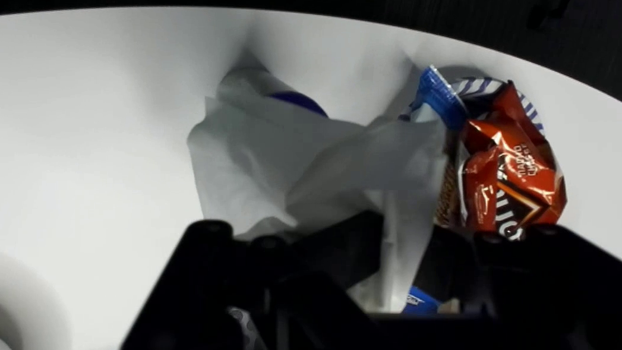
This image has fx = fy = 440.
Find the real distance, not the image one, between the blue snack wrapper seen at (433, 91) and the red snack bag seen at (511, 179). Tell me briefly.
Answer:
Somewhere around 0.082 metres.
